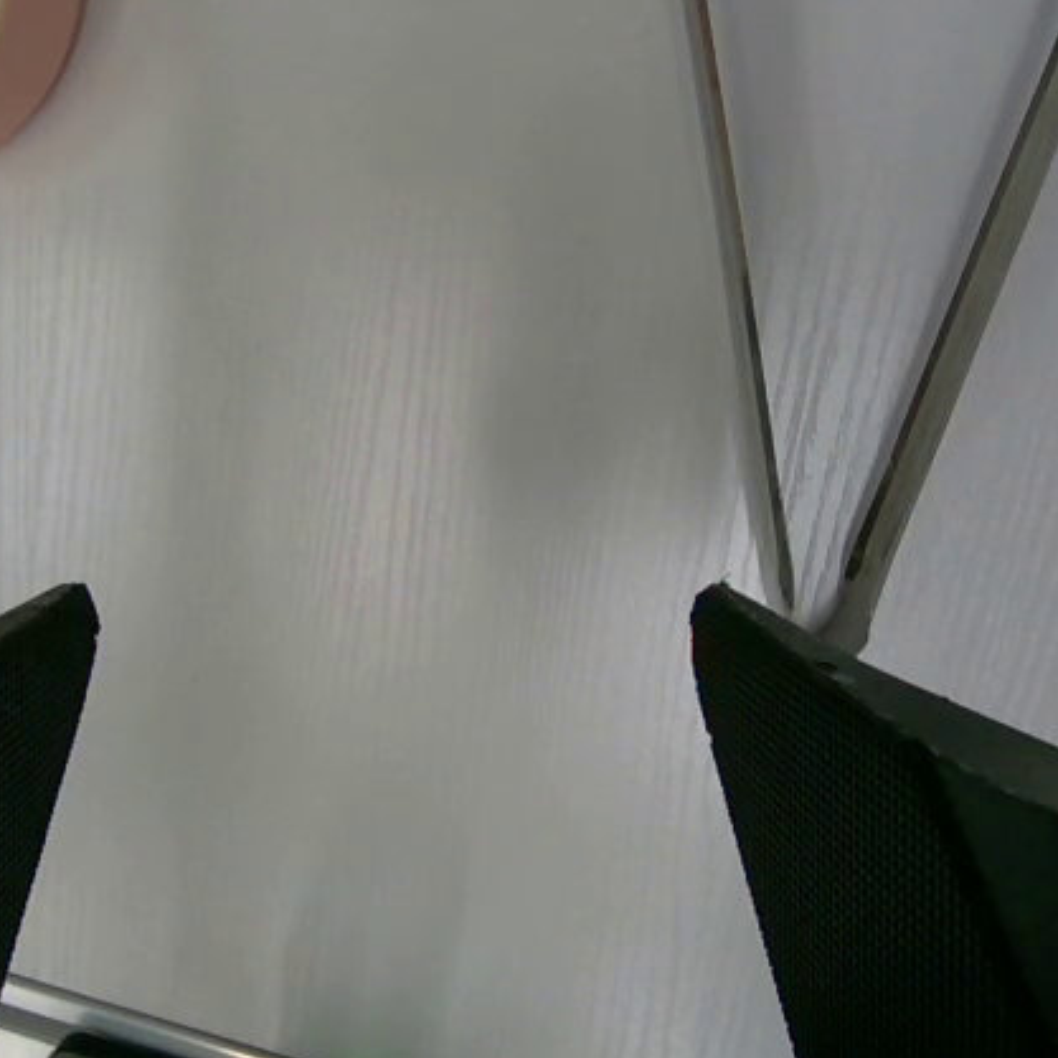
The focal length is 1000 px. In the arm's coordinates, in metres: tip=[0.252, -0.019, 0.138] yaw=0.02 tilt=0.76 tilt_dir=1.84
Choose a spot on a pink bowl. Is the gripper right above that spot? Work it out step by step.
Pink bowl: pixel (41, 8)
Spot straight below the gripper: (493, 478)
Error right in the picture ~ -0.119 m
Error up in the picture ~ 0.121 m
Picture right, in the arm's axes = (cos(yaw), sin(yaw)) = (cos(0.02), sin(0.02)) = (1.000, 0.020)
Picture up, in the arm's axes = (-sin(yaw), cos(yaw)) = (-0.020, 1.000)
Move = error right * picture right + error up * picture up = -0.119 * (1.000, 0.020) + 0.121 * (-0.020, 1.000) = (-0.121, 0.119) m
Target = tip + move = (0.252, -0.019) + (-0.121, 0.119) = (0.131, 0.100) m
Length of the move = sqrt((-0.121)**2 + 0.119**2) = 0.170 m
Lined up (within 0.02 m)? 0.170 >= 0.02, so no
